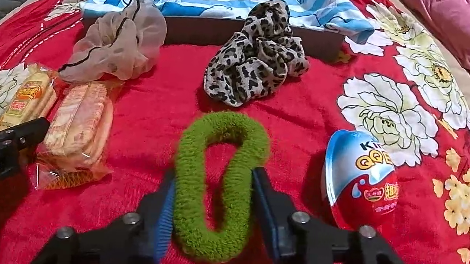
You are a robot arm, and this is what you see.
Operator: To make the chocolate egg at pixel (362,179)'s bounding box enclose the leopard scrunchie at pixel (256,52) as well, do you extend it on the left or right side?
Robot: left
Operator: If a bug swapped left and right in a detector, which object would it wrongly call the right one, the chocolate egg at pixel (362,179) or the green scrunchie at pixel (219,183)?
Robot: the green scrunchie
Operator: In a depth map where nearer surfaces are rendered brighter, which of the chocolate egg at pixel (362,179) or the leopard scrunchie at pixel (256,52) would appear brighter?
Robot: the chocolate egg
